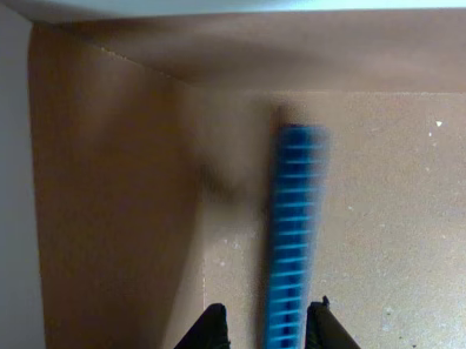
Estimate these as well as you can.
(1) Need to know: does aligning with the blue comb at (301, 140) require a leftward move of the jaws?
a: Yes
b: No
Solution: b: No
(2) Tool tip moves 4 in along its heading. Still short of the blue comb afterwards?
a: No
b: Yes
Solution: a: No
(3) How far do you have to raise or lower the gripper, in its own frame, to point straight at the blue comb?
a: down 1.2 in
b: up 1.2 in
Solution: b: up 1.2 in
